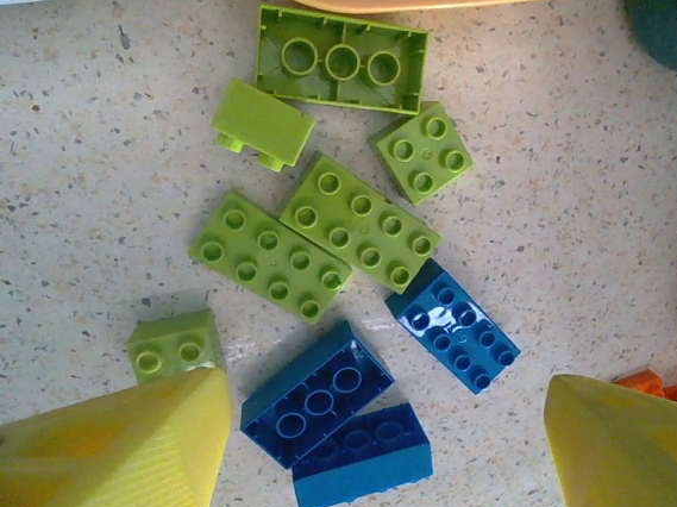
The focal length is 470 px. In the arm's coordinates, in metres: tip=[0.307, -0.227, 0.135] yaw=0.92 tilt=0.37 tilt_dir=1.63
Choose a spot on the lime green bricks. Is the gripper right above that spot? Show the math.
Lime green bricks: at (358, 221)
Where the gripper would land: (315, 248)
Gap right in the image ≈ 0.018 m
Gap up in the image ≈ 0.013 m
Image right, in the arm's axes = (cos(yaw), sin(yaw)) = (cos(0.92), sin(0.92)) = (0.606, 0.796)
Image up, in the arm's axes = (-sin(yaw), cos(yaw)) = (-0.796, 0.606)
Move = gap right × image right + gap up × image up = 0.018 × (0.606, 0.796) + 0.013 × (-0.796, 0.606) = (0.001, 0.022) m
New position = tip + move = (0.307, -0.227) + (0.001, 0.022) = (0.308, -0.205) m
Distance to move = √(0.001² + 0.022²) = 0.022 m
Lined up (within 0.02 m)? 0.022 ≥ 0.02, so no
